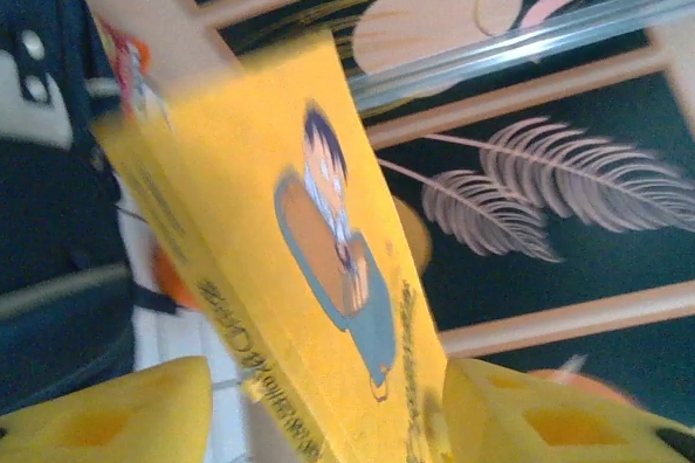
**Suppose you drive the end effector forward by 300 millimeters. Would you still come up short of the bag at pixel (x=16, y=222)? (yes/no)**
no

**The bag at pixel (x=16, y=222) is on the left or the right of the end effector?**
left

